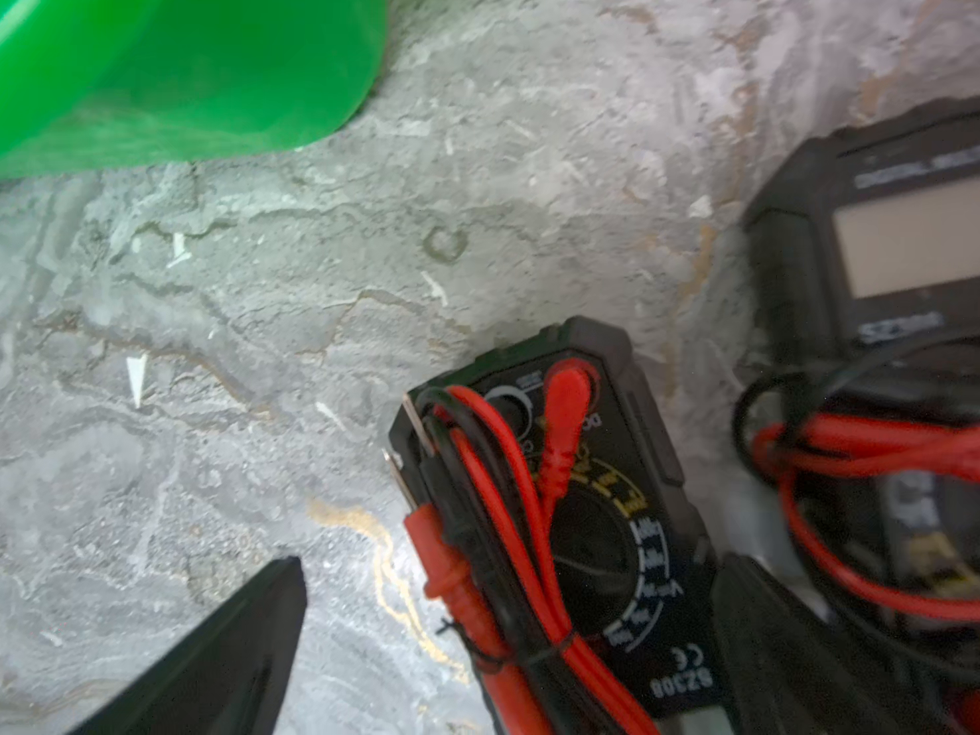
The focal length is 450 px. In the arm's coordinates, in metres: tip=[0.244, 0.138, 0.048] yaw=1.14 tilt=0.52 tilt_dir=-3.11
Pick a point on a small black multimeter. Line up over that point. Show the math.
Small black multimeter: at (598, 582)
Where the gripper would land: (515, 585)
Offset right in the picture ≈ 0.018 m
Offset up in the picture ≈ -0.001 m
Picture right, in the arm's axes = (cos(yaw), sin(yaw)) = (cos(1.14), sin(1.14)) = (0.418, 0.909)
Picture up, in the arm's axes = (-sin(yaw), cos(yaw)) = (-0.909, 0.418)
Move = offset right × picture right + offset up × picture up = 0.018 × (0.418, 0.909) + (-0.001) × (-0.909, 0.418) = (0.008, 0.016) m
Target = tip + move = (0.244, 0.138) + (0.008, 0.016) = (0.252, 0.154) m
Distance to move = √(0.008² + 0.016²) = 0.018 m
Already lined up (within 0.02 m)? 0.018 < 0.02, so yes
